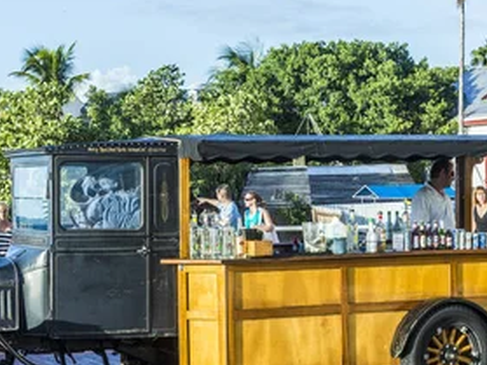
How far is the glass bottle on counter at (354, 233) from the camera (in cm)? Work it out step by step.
Edges: (355, 210), (353, 252)
Real span ≈ 33.1 cm
Apparent span = √((355 − 353)² + (252 − 210)²) = 42 px
Focal length ≈ 1240 px
Distance from the camera = focal length × real span / apparent span = 1240 × 33.1 / 42 = 977.2 cm
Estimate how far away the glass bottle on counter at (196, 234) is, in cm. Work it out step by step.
Edges: (196, 214), (195, 259)
Real span ≈ 34.6 cm
Apparent span = √((196 − 195)² + (259 − 214)²) = 45 px
Distance from the camera = focal length × real span / apparent span = 1240 × 34.6 / 45 = 953.4 cm
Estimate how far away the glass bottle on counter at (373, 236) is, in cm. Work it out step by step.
Edges: (372, 220), (372, 252)
Real span ≈ 25.6 cm
Apparent span = 252 − 220 = 32 px
Distance from the camera = focal length × real span / apparent span = 1240 × 25.6 / 32 = 992.0 cm
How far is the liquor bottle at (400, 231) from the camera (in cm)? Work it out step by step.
Edges: (400, 212), (401, 251)
Real span ≈ 31.2 cm
Apparent span = √((401 − 400)² + (251 − 212)²) = 39 px
Distance from the camera = focal length × real span / apparent span = 1240 × 31.2 / 39 = 992.0 cm
